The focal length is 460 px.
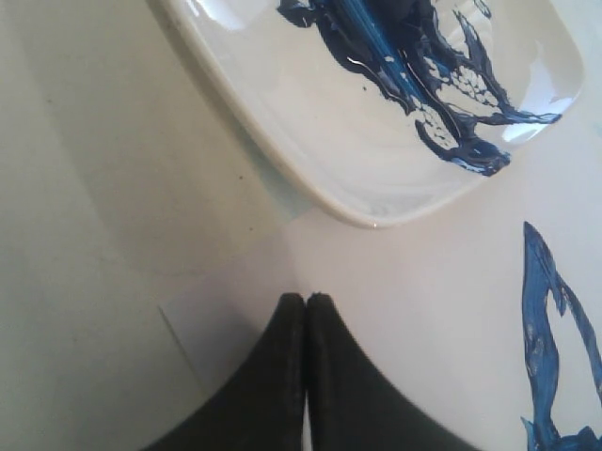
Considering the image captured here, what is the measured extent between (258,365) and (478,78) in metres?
0.182

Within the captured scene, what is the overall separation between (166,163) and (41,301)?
4.4 cm

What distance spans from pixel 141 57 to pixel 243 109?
0.106 ft

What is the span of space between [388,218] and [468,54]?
0.382 feet

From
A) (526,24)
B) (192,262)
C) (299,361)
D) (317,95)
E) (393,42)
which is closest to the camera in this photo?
(299,361)

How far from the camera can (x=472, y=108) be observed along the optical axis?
0.205m

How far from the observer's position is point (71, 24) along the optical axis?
0.118 metres

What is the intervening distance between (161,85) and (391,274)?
9.7 centimetres

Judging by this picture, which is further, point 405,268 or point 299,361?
point 405,268

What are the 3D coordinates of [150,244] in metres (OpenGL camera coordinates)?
(-0.037, -0.010, -0.114)

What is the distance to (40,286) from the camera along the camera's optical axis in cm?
9.8

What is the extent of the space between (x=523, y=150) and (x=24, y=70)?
23.1 centimetres

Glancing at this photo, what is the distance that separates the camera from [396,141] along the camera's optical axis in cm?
17.0

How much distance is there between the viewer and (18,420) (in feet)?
0.293

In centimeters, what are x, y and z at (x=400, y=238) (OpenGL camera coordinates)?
(3.7, -1.2, -17.1)

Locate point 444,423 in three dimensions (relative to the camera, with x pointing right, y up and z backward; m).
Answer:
(0.049, -0.074, -0.157)

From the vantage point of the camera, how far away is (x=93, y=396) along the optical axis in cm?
9.8

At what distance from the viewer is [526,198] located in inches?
9.32

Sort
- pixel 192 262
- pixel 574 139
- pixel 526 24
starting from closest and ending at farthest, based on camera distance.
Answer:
1. pixel 192 262
2. pixel 526 24
3. pixel 574 139

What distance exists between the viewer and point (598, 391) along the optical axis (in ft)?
0.744

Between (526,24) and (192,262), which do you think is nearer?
(192,262)

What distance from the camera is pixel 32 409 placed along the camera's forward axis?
0.299ft

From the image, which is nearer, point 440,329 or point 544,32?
point 440,329
